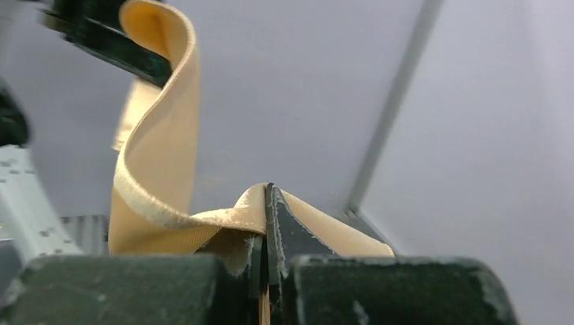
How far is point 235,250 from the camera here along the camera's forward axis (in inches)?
3.15

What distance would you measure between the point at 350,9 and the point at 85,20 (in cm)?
67.4

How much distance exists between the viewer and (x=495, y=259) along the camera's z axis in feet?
2.440

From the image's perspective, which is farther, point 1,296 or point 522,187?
point 522,187

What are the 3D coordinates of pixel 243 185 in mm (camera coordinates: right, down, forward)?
(-117, 62, 917)

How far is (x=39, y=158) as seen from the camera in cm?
65.3

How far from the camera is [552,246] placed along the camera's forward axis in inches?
25.86

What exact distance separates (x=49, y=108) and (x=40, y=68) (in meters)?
0.076

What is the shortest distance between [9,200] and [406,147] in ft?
2.830

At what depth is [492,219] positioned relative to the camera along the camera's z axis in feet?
2.455

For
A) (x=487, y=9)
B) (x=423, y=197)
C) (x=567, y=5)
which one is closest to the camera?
(x=567, y=5)

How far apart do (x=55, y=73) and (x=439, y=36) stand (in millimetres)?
849

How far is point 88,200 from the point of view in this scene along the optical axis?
74.6cm

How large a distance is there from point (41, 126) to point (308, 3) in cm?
59.7

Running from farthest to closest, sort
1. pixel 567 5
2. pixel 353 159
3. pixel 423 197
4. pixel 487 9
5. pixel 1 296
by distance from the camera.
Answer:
pixel 353 159 → pixel 423 197 → pixel 487 9 → pixel 567 5 → pixel 1 296

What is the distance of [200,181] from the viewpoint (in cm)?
85.2

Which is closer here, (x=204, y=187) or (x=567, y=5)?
(x=567, y=5)

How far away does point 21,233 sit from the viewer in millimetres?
412

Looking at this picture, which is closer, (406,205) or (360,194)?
(406,205)

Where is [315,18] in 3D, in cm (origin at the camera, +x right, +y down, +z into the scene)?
(6.3, -32.3, 76.3)

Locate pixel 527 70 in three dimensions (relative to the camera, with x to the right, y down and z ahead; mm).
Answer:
(470, -181, 686)

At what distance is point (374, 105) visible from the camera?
976mm

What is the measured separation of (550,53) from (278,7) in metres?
0.525
